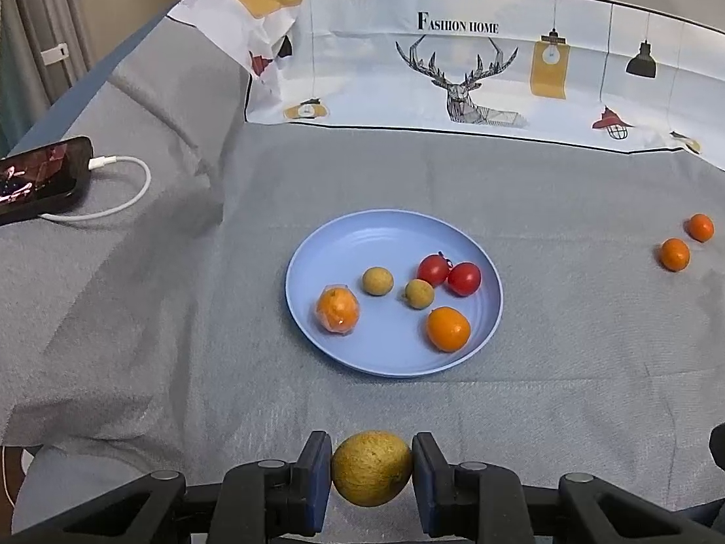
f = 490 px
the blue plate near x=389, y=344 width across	19 centimeters
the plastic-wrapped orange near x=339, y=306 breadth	4 centimeters
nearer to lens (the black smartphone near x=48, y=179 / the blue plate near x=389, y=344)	the black smartphone
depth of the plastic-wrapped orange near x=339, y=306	40 centimeters
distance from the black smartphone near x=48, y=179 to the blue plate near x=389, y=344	31 centimeters
